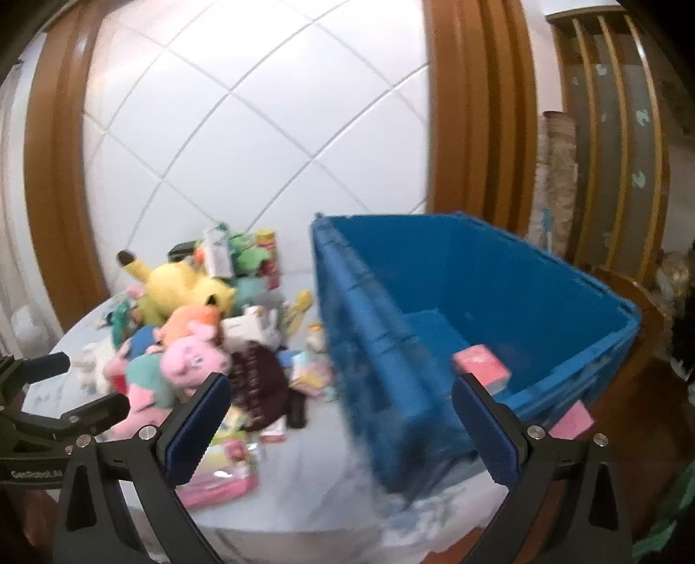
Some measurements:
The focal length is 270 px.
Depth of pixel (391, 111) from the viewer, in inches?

31.5in

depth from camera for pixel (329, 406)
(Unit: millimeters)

481mm

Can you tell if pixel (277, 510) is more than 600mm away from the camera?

no

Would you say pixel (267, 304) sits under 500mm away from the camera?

no

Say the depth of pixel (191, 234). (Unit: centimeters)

90.8cm

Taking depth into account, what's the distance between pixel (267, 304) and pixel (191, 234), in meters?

0.564m

